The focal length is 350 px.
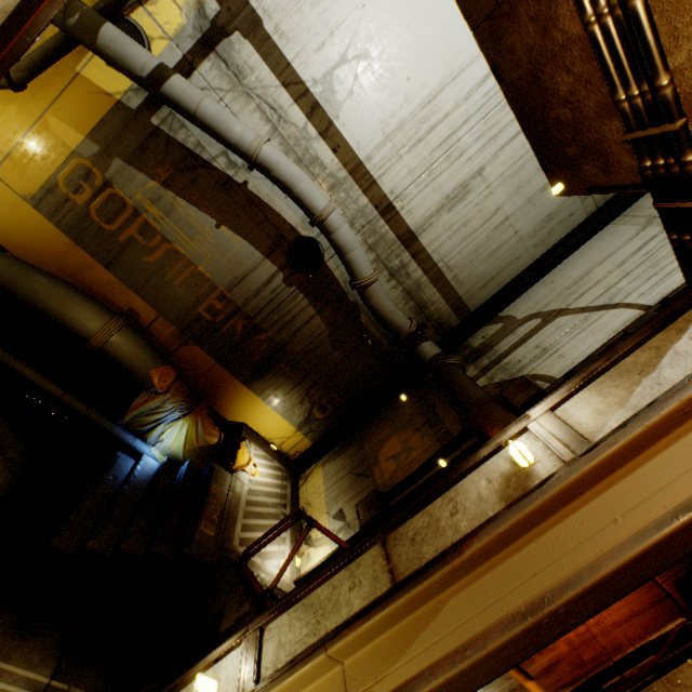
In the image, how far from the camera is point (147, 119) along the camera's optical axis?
643 centimetres

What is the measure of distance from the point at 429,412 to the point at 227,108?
7.26m

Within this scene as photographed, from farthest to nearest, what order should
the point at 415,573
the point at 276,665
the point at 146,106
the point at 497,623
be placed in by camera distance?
1. the point at 146,106
2. the point at 276,665
3. the point at 415,573
4. the point at 497,623

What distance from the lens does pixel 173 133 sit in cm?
657

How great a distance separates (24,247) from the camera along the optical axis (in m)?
6.89

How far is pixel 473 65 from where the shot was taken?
6859 mm

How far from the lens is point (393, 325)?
23.9 feet

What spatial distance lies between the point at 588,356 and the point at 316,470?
6484mm

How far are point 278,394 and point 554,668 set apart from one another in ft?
22.5

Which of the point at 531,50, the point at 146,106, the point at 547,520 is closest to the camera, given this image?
the point at 547,520

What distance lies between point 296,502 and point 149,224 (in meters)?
6.97

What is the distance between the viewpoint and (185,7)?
19.5 feet

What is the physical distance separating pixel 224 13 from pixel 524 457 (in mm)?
8257

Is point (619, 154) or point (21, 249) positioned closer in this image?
point (619, 154)

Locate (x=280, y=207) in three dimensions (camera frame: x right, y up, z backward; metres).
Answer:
(-1.38, 2.92, -7.28)

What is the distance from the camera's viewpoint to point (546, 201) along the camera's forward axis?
26.3 feet

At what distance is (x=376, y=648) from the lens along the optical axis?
219cm

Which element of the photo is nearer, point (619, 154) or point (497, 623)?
point (497, 623)

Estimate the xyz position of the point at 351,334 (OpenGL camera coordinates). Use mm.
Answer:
(147, 280, -8531)

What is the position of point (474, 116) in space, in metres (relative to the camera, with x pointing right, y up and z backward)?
(2.66, 4.77, -7.18)

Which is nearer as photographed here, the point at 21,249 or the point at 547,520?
the point at 547,520

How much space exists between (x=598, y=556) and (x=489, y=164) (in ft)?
25.9

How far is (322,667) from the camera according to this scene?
7.37 feet
